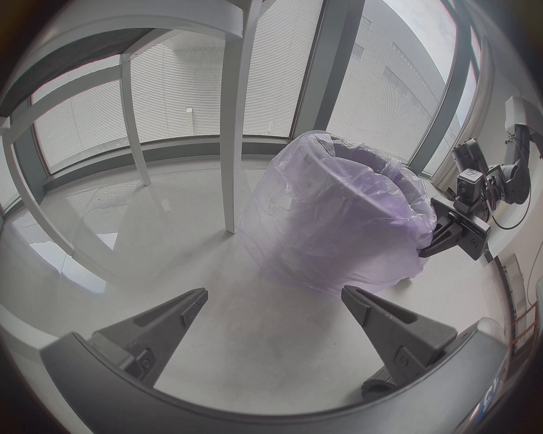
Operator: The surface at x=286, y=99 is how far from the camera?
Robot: About 53 centimeters.
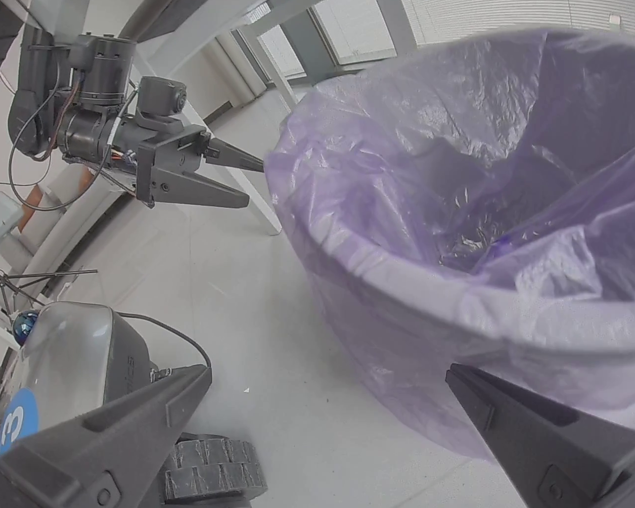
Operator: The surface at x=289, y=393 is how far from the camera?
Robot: About 30 centimeters.
